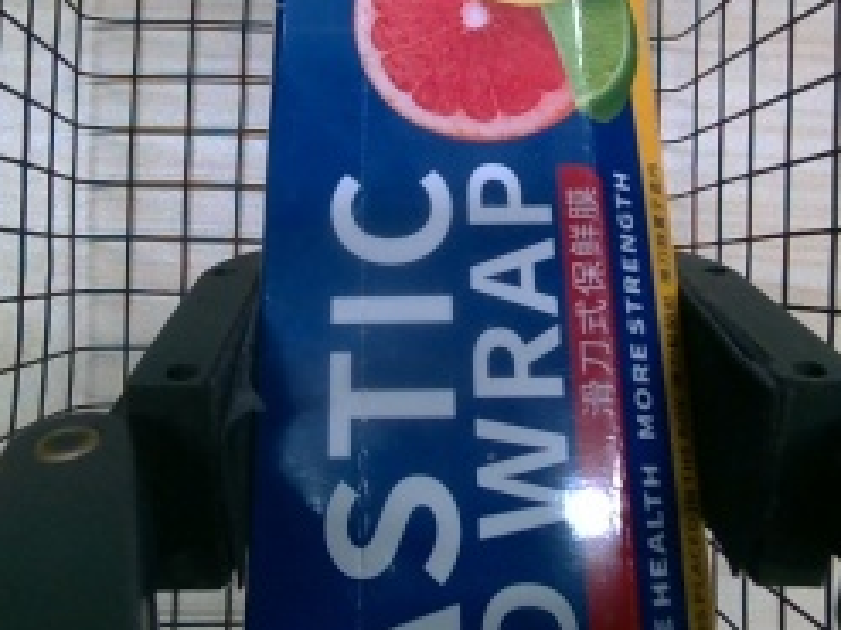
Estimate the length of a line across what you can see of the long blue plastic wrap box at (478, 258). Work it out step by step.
Physical span: about 4.3 cm
Endpoints: (263, 258), (672, 258)
Apparent span = 672 - 263 = 409 px
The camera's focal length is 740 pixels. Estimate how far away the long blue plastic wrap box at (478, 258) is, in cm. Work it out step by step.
Distance = focal length * physical span / apparent span = 740 * 4.3 / 409 = 7.8 cm
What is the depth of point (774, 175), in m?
0.189
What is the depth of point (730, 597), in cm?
18.7
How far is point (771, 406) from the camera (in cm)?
6.8
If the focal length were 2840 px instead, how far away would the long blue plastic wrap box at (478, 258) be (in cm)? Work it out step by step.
Distance = focal length * physical span / apparent span = 2840 * 4.3 / 409 = 29.9 cm
